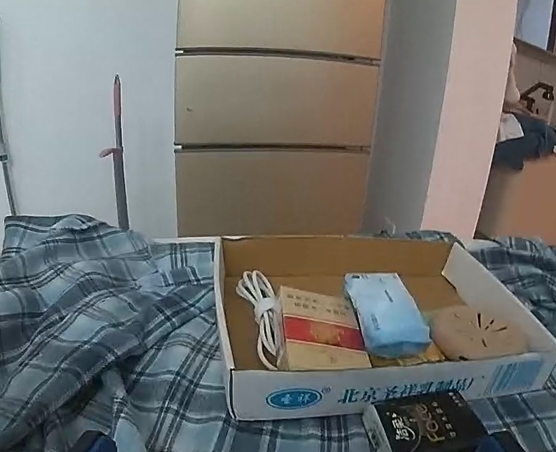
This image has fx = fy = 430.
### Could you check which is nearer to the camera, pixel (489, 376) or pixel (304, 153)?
Pixel (489, 376).

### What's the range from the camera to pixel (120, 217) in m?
1.28 m.

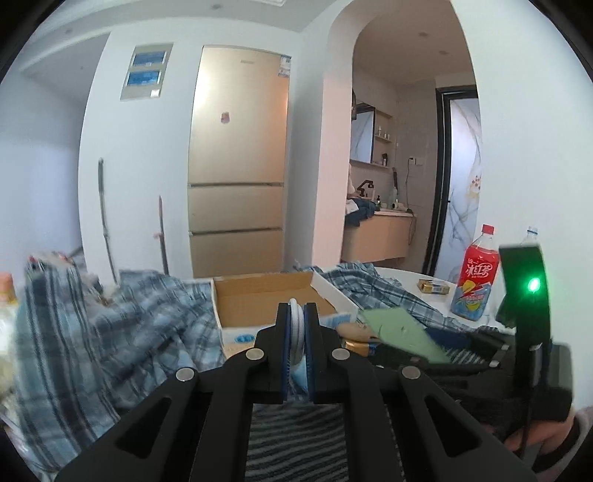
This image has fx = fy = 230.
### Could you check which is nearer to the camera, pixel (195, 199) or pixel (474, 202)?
Pixel (195, 199).

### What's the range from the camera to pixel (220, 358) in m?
0.29 m.

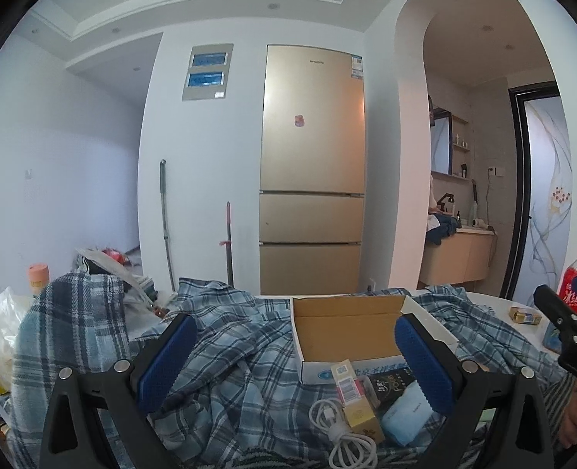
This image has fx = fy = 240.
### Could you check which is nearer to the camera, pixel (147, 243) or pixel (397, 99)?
Pixel (397, 99).

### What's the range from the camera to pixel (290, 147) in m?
1.09 m.

